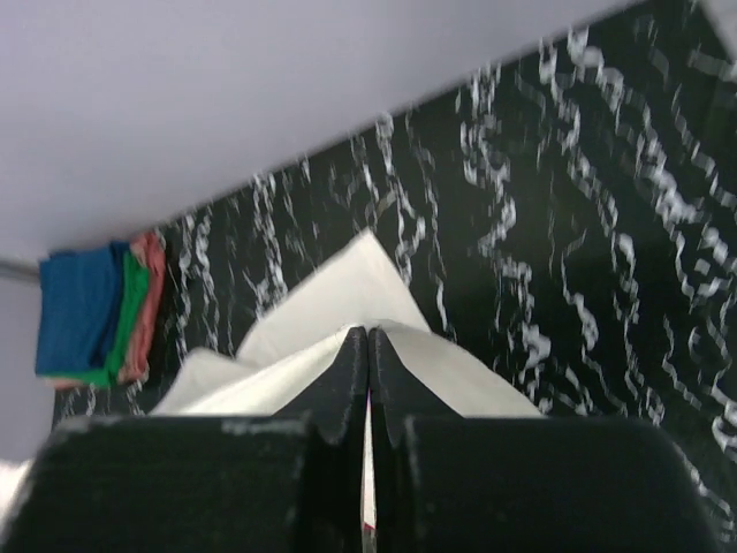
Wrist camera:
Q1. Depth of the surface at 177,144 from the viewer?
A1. ~62.4cm.

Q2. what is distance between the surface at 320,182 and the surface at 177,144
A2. ~20.4cm.

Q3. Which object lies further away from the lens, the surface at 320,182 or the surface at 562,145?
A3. The surface at 320,182.

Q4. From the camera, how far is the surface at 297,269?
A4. ~63.2cm.

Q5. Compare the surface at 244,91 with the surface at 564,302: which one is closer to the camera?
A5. The surface at 564,302.

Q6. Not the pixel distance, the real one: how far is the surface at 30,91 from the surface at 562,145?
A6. ~60.5cm.

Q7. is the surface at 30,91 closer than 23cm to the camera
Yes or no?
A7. No.

